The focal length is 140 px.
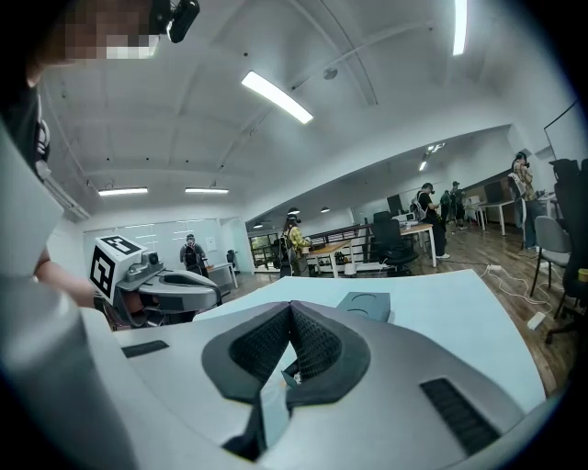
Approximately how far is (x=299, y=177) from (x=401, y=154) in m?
2.41

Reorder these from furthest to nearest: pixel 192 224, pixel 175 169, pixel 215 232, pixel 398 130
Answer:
1. pixel 215 232
2. pixel 192 224
3. pixel 175 169
4. pixel 398 130

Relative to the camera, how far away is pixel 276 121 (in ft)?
8.43

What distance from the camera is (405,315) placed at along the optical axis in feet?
1.09

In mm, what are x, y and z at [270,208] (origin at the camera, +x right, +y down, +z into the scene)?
(-700, -759, 4361)

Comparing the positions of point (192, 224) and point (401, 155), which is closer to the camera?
point (401, 155)

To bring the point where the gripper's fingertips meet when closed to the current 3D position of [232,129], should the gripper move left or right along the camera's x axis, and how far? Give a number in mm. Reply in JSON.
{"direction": "left", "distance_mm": 1308}

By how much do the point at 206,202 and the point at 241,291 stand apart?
125.10 inches

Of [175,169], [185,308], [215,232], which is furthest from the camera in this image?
[215,232]

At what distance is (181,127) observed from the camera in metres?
1.92

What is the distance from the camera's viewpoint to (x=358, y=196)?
4747 millimetres

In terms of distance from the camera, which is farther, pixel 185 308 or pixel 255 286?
pixel 255 286

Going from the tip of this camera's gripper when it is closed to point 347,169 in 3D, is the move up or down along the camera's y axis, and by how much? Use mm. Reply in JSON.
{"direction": "up", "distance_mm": 1410}

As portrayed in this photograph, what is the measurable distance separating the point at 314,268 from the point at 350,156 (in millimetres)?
2744

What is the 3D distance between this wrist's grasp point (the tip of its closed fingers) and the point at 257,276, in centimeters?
491.7

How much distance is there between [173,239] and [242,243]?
244.7cm

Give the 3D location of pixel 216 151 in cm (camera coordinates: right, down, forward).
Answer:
(-194.9, -207.0, 301.6)

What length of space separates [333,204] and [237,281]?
4.41 meters

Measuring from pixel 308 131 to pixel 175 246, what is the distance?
4.86 m

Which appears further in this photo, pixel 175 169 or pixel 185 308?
pixel 175 169

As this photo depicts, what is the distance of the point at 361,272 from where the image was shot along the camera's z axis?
2.64m

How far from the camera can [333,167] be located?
2.92 metres

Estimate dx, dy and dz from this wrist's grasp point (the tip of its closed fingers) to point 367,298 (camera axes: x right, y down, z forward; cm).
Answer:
(25.4, 16.7, 29.8)

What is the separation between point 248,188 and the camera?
4972 mm

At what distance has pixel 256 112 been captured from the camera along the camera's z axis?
2.24 metres

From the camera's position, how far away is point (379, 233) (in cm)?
209.5

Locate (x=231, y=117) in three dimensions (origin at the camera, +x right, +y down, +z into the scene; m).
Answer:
(-1.233, -2.324, 2.183)
